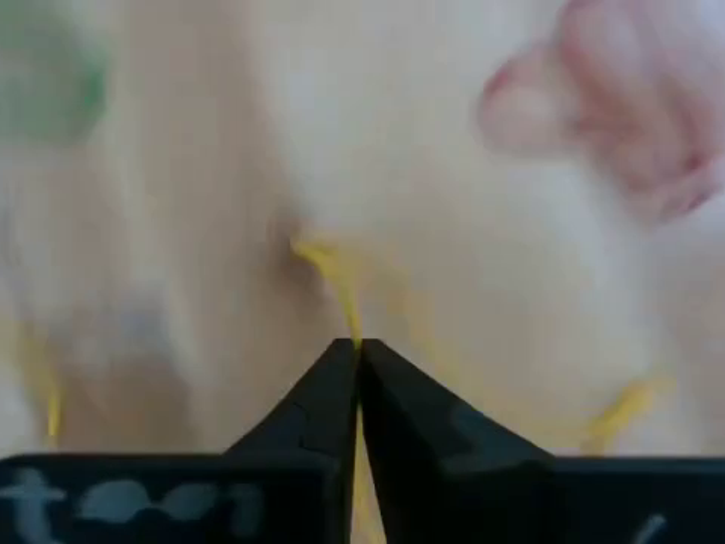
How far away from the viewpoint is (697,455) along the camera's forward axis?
160 mm

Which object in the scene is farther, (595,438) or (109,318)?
(595,438)

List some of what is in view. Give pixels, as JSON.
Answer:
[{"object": "yellow rubber band", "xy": [337, 287]}]

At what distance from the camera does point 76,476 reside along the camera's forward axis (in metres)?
0.033

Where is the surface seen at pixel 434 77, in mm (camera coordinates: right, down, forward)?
(23, -63, 161)

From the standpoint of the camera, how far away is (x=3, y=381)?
0.392 feet

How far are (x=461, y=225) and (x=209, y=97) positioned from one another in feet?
0.283

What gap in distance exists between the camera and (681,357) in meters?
0.164

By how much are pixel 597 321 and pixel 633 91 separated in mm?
82

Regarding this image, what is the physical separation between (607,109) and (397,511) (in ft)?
0.507

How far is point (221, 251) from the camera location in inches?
5.42

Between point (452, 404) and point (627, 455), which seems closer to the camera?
point (452, 404)

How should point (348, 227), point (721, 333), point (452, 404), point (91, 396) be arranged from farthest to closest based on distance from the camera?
1. point (721, 333)
2. point (348, 227)
3. point (91, 396)
4. point (452, 404)

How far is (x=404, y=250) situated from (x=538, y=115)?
0.066 meters

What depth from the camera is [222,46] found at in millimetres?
148

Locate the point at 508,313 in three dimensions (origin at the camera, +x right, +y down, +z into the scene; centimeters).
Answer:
(4.4, 1.3, 15.4)

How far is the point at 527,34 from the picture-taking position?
0.563 feet

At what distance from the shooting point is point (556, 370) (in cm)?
15.4
